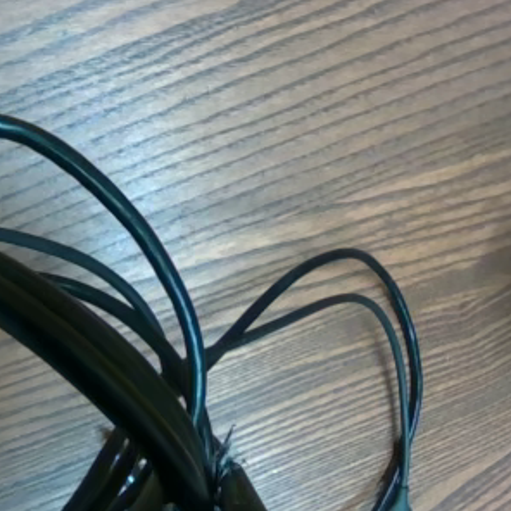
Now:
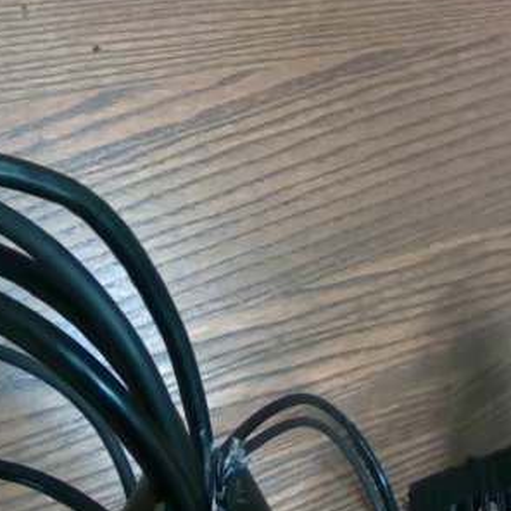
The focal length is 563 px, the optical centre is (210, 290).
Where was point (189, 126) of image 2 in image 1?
[227, 17]
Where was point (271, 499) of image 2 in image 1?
[284, 404]
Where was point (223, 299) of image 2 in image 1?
[252, 214]
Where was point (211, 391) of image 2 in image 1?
[235, 305]
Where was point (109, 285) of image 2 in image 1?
[139, 200]
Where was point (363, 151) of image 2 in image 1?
[417, 47]
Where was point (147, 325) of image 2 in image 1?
[176, 240]
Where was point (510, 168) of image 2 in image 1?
out of view
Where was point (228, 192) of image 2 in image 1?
[266, 96]
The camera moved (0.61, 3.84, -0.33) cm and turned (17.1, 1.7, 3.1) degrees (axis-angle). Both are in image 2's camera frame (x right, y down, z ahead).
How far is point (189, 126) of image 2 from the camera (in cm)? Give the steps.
In image 1: (227, 17)
Lens distortion: small
Corrected for the turn = (227, 17) rotated by (-17.1, -1.7, -3.1) degrees = (200, 203)
Disparity in y = 203 - 126 = 77 px
Pixels from centre = 203 - 290 = -87 px
Depth = (focal length * move down - pixels from centre * move ahead) / disparity = (563 * 3.84 - (-87) * (-0.33)) / 77 = (2161.92 - 28.71) / 77 = 2133.21 / 77 = 27.7 cm
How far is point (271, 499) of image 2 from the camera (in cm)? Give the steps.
In image 1: (284, 404)
Lens distortion: small
Corrected for the turn = (284, 404) rotated by (-17.1, -1.7, -3.1) degrees = (286, 591)
Disparity in y = 591 - 499 = 92 px
Pixels from centre = 591 - 290 = 301 px
Depth = (focal length * move down - pixels from centre * move ahead) / disparity = (563 * 3.84 - 301 * (-0.33)) / 92 = (2161.92 - (-99.33)) / 92 = 2261.25 / 92 = 24.6 cm
